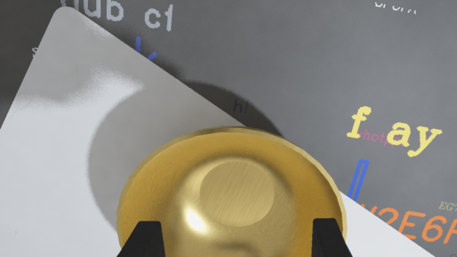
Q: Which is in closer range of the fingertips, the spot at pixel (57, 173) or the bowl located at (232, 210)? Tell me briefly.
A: The nearer one: the bowl located at (232, 210).
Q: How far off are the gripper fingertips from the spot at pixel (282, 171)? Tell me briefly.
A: 132mm from the fingertips.
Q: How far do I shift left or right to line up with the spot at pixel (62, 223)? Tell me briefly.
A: Approximately 167mm to the left.
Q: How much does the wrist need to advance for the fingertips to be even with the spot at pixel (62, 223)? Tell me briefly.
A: 135mm from the fingertips.
